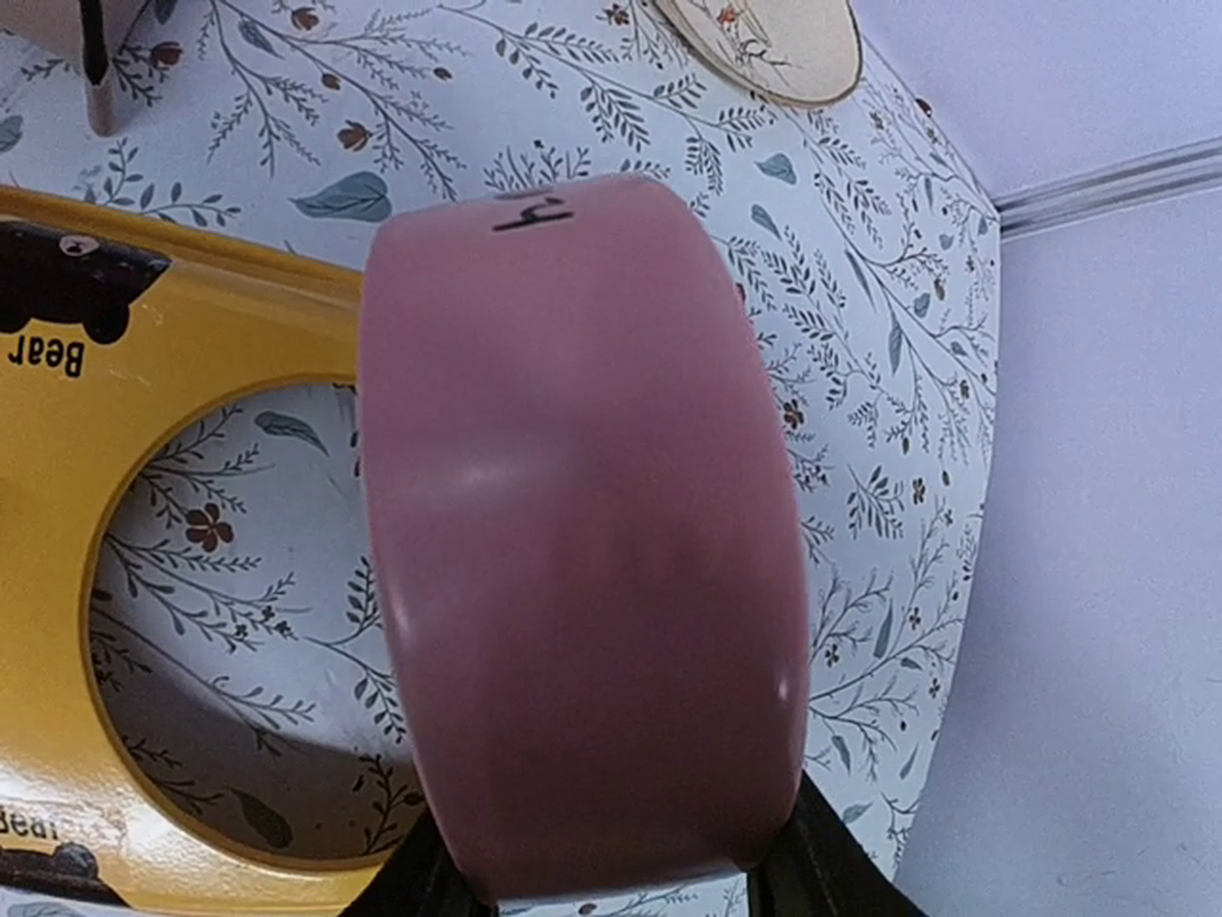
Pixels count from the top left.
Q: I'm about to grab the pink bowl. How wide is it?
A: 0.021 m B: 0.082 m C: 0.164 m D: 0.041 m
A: D: 0.041 m
